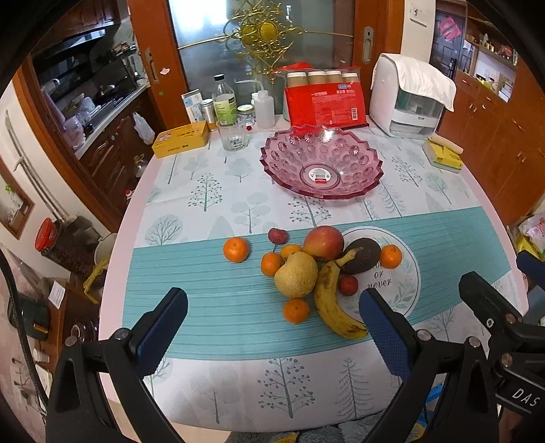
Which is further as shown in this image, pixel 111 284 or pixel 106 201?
pixel 106 201

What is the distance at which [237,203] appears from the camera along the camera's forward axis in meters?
0.456

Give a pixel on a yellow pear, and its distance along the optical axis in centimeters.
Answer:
[296,274], 29.4 centimeters

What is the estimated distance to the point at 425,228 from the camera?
389mm

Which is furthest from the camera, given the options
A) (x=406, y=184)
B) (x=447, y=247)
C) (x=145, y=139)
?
(x=145, y=139)

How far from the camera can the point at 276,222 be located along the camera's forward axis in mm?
423

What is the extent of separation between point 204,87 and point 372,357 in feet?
2.911

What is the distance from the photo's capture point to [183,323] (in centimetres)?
31.6

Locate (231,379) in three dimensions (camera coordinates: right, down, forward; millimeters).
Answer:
(-62, 231, 263)

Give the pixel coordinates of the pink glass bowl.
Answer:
[290,150]

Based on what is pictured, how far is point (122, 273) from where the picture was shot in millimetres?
374

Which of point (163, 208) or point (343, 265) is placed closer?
point (343, 265)

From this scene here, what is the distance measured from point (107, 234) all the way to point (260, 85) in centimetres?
137.0

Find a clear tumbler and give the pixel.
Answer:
(232, 135)

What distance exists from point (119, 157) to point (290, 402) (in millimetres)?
1753

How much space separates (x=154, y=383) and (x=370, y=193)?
1.964 feet

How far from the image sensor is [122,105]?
1156 mm

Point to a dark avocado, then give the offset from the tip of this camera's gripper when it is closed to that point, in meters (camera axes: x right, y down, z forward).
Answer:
(361, 256), offset (0.146, 0.006, 0.183)

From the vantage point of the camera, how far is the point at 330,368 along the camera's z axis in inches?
10.40

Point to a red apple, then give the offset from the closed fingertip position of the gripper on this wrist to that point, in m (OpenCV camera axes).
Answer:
(324, 243), offset (0.084, -0.016, 0.193)

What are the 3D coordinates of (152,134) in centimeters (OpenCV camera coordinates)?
(-105.3, -85.6, 150.7)

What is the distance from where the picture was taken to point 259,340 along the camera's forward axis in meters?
0.299

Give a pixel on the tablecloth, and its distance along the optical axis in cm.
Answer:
(204,307), 33.3 cm
